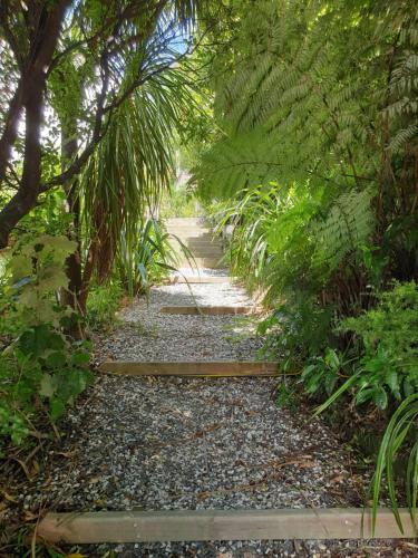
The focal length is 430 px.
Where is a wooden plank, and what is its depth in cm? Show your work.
Location: (191, 367)
Edges: (99, 367), (278, 367)
Size in the image = 278 - 99 = 179 px
True size ≈ 126.7 cm
Distance = focal length · true size / size in the image = 430 · 126.7 / 179 = 304.4 cm
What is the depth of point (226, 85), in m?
2.08
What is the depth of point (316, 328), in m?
2.44
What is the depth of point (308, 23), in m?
2.09
